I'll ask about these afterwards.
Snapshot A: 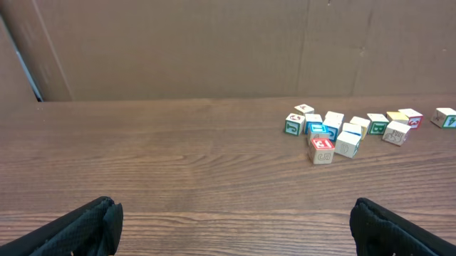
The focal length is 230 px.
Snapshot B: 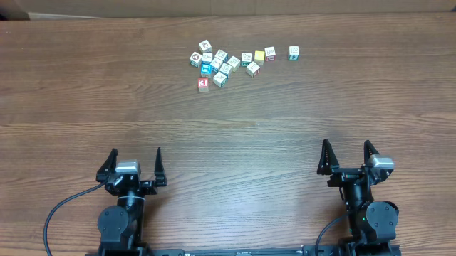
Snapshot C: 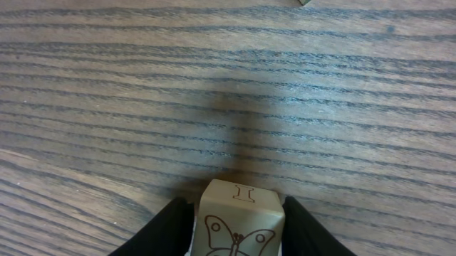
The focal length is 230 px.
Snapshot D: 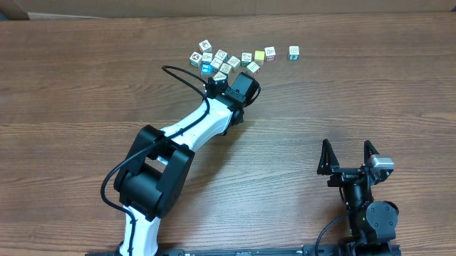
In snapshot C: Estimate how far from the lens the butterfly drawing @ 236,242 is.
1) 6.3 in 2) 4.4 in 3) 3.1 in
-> 3
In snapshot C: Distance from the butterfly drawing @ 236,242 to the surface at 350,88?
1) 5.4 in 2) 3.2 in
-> 2
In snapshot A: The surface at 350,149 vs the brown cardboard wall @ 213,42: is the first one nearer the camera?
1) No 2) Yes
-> 2
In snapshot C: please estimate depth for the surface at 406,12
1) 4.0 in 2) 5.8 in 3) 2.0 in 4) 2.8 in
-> 1
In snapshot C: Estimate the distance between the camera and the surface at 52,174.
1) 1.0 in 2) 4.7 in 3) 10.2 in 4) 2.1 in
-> 2
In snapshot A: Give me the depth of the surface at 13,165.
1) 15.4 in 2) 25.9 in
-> 1
